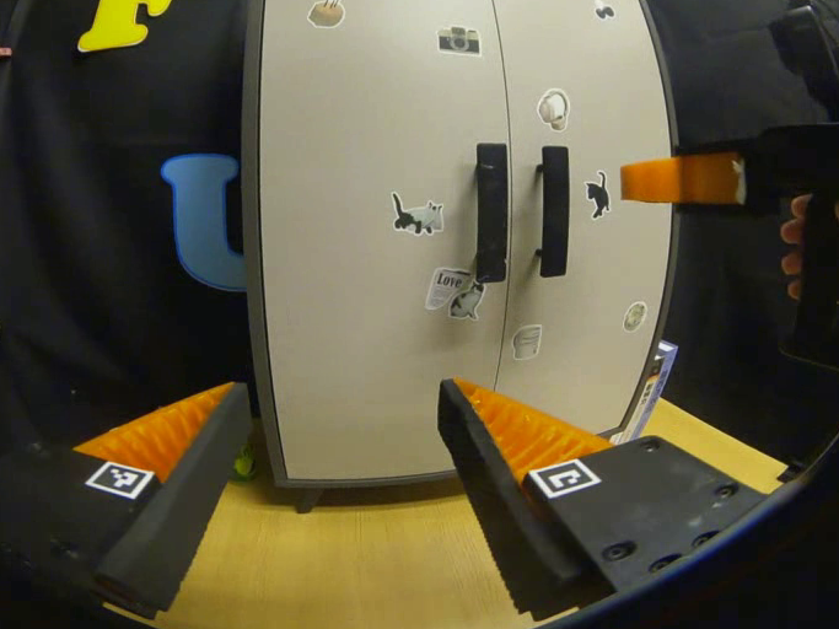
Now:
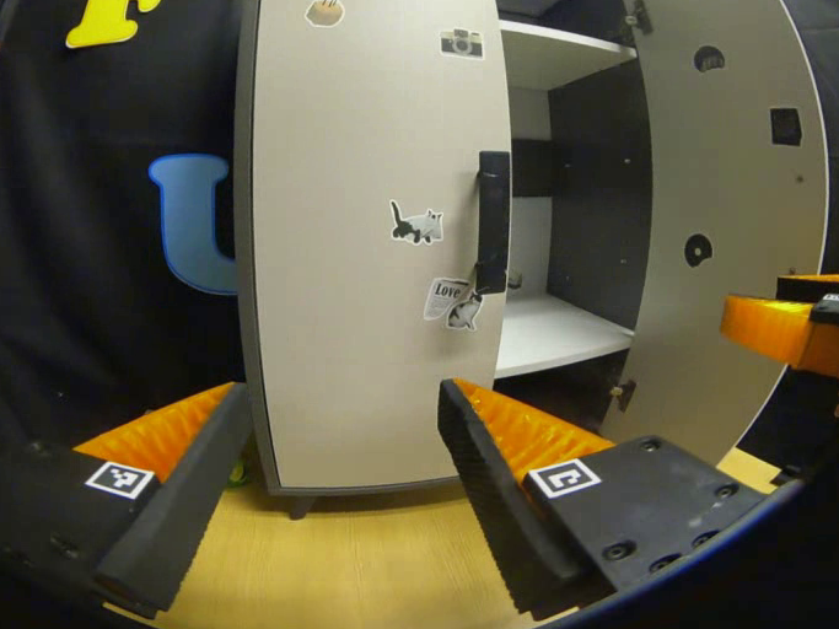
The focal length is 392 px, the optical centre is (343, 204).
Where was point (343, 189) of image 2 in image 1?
[346, 183]
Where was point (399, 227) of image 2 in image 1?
[401, 219]
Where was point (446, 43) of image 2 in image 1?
[444, 41]
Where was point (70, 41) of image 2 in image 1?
[82, 45]
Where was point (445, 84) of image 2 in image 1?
[444, 80]
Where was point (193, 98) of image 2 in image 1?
[203, 100]
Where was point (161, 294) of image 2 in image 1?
[174, 291]
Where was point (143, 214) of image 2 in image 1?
[156, 213]
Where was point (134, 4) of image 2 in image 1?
[143, 8]
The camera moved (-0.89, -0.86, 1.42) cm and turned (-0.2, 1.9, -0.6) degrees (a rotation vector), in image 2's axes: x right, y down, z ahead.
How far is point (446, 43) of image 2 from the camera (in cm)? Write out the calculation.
Same point in image 1: (444, 41)
Lens distortion: too large to triangulate
Depth by eye ≈ 35.2 cm
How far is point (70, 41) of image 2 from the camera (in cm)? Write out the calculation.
Same point in image 1: (82, 45)
Lens distortion: too large to triangulate
Depth by eye ≈ 64.9 cm
